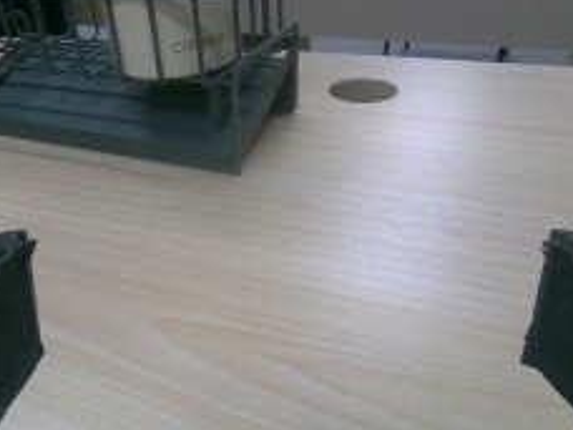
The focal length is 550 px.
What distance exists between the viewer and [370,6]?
155.7 cm

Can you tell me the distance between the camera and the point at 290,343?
201 mm

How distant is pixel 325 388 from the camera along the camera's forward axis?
18.4 cm

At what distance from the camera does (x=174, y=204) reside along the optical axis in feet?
0.92

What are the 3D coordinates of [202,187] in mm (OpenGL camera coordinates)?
(-46, 15, -295)

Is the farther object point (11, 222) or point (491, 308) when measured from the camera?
point (11, 222)

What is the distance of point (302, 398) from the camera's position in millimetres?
180

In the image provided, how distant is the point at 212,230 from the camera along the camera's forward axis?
0.26m

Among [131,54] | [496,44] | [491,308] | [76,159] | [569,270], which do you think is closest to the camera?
[569,270]

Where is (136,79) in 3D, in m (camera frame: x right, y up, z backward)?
(-0.085, 0.077, -0.303)

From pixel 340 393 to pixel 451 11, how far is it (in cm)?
150.4

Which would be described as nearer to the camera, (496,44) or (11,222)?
(11,222)

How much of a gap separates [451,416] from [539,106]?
0.27 metres

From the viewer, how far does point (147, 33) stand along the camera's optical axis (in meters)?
0.28

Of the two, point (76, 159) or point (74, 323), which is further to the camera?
point (76, 159)

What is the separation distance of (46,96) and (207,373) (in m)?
0.26

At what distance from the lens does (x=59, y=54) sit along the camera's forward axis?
388 mm

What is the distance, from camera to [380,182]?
0.981 ft

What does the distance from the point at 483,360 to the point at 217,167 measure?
17.2cm

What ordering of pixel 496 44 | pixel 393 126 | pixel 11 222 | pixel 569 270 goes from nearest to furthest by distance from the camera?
pixel 569 270 → pixel 11 222 → pixel 393 126 → pixel 496 44

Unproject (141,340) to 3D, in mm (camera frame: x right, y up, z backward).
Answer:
(-54, -47, -200)

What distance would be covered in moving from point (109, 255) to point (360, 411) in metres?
0.13

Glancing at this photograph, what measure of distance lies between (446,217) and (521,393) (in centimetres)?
10.3
